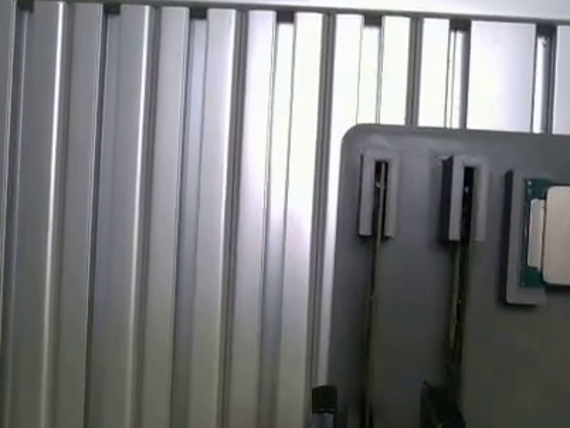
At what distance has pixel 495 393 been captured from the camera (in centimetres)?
23.6

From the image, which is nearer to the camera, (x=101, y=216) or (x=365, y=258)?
(x=365, y=258)

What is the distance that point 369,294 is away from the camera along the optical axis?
24.3 cm

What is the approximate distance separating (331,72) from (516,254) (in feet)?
0.380

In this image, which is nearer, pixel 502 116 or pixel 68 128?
pixel 502 116

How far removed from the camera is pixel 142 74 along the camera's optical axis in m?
0.265

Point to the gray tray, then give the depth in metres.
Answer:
[563, 387], 0.233 metres

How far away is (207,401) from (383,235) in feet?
0.363

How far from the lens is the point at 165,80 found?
0.265 metres

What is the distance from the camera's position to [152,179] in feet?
0.864

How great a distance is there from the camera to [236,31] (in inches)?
10.34

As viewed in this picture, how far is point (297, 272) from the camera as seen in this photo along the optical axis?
255mm

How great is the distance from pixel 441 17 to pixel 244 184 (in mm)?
119

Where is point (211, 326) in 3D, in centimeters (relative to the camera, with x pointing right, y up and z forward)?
(-3.3, -5.2, 25.7)

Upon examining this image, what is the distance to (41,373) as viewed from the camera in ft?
0.864

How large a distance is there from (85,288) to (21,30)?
0.125m

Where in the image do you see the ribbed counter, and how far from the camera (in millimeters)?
[95, 245], 265 millimeters

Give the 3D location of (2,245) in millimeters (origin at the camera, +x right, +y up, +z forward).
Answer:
(-130, -15, 268)
